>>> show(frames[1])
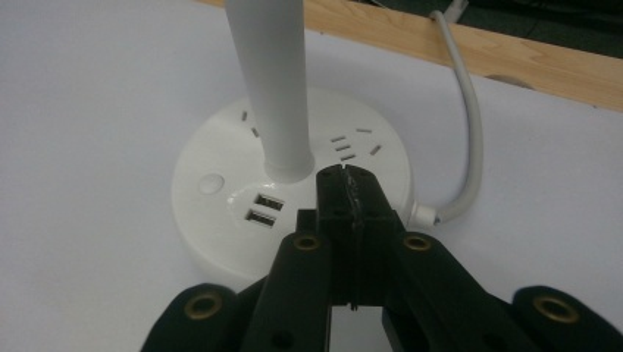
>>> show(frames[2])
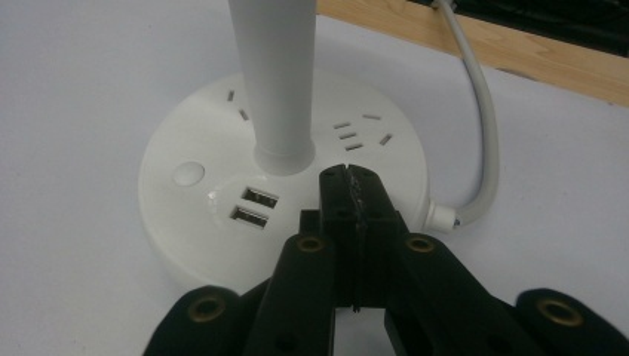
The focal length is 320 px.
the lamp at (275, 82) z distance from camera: 7.8cm.
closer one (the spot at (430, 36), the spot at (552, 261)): The spot at (552, 261).
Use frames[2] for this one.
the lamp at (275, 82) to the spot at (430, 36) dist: 24.2cm.
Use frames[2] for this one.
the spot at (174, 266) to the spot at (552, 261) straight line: 15.2cm.
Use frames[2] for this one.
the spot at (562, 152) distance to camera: 17.3cm.
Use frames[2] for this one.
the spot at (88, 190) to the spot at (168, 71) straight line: 9.1cm.
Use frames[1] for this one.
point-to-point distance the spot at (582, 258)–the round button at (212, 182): 18.0cm.
